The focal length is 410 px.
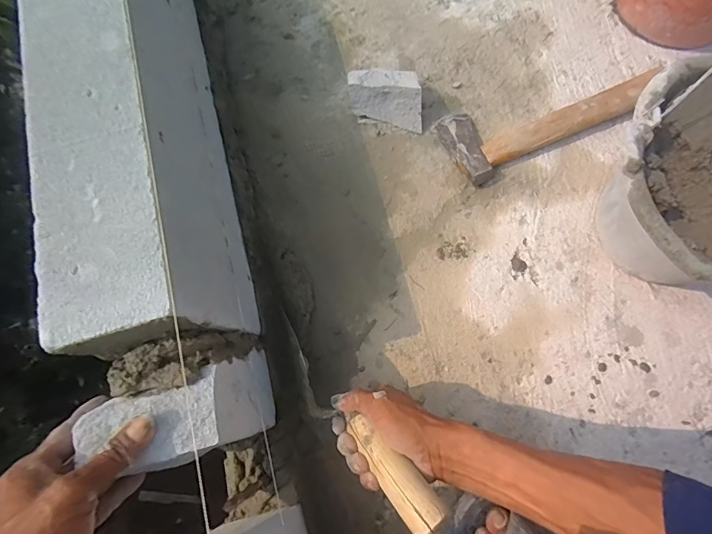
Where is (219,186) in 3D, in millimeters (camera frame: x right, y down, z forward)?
(-162, -97, 509)

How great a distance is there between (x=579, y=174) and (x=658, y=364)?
271 millimetres

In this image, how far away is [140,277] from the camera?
326mm

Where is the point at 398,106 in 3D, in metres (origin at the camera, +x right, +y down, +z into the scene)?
(0.063, -0.229, 0.584)

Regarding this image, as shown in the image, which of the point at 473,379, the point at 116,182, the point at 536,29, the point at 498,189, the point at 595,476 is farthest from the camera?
the point at 536,29

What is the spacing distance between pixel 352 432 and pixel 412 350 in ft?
0.479

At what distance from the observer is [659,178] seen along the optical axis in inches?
15.07

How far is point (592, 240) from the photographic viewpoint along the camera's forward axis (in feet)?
1.712

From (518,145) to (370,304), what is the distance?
29.8cm

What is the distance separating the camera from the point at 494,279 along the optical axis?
523 millimetres

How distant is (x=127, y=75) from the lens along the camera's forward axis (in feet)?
1.244

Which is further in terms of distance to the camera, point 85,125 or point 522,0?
point 522,0

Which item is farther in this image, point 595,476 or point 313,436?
point 313,436

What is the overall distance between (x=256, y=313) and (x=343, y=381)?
0.135 m

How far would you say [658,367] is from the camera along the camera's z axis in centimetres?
47.6

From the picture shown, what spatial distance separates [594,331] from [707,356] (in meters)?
0.140

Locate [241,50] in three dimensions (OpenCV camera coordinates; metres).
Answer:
(-0.180, -0.347, 0.672)

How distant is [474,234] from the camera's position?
54.4 centimetres

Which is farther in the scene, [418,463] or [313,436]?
[313,436]

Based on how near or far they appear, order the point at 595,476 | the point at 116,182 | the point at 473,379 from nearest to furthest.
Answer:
the point at 595,476, the point at 116,182, the point at 473,379

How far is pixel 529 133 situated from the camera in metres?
0.547

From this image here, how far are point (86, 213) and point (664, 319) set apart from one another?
2.072 feet

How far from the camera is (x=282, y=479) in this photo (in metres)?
0.440
